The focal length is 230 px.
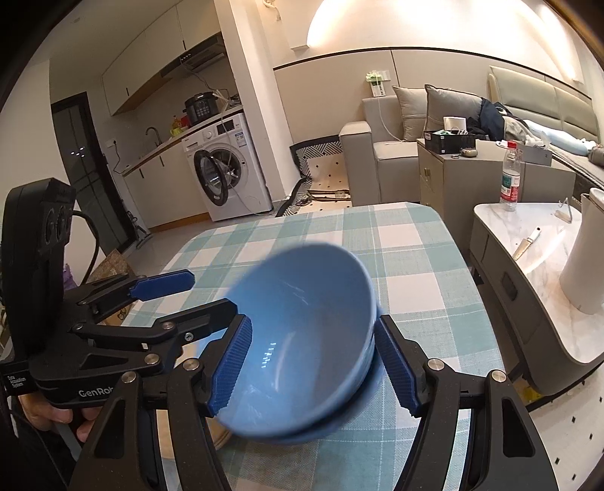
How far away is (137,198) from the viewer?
2057 mm

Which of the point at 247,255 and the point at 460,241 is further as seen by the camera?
the point at 460,241

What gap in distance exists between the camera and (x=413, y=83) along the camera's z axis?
137.7cm

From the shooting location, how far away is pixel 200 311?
119mm

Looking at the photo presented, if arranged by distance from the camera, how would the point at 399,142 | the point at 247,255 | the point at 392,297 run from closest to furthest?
the point at 392,297 < the point at 247,255 < the point at 399,142

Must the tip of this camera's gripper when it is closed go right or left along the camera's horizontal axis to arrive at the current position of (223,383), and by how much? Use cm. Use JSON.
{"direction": "left", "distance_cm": 3.5}

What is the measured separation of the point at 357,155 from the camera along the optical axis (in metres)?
1.224

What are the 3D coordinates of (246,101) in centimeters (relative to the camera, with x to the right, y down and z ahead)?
(-47.3, -112.7, 130.2)

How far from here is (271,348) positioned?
7.34 inches

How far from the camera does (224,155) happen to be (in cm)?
154.3

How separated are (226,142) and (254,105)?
0.349 metres

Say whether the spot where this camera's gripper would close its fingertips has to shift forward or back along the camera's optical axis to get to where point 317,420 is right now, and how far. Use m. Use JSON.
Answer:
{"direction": "back", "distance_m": 0.037}

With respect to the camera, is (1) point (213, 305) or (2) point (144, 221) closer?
(1) point (213, 305)

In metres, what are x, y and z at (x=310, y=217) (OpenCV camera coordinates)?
(-0.006, -0.105, 0.557)

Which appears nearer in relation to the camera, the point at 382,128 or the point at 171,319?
the point at 171,319

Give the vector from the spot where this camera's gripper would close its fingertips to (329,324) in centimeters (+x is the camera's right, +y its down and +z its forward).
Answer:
(1.2, 1.2, 4.2)

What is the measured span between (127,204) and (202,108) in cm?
152.3

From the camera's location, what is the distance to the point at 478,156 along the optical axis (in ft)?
1.965

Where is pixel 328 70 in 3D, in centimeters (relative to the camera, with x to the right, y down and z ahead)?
(13.4, -161.2, 145.9)

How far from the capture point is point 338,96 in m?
1.605

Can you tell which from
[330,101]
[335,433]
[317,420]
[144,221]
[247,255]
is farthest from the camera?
[144,221]

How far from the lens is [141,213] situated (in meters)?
2.200

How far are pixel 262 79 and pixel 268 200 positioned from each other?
40.15 inches

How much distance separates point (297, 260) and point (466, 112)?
1.624 metres

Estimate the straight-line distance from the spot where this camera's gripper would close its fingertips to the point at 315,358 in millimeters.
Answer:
52

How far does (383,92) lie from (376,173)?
2.960ft

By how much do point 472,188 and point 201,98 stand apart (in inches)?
76.24
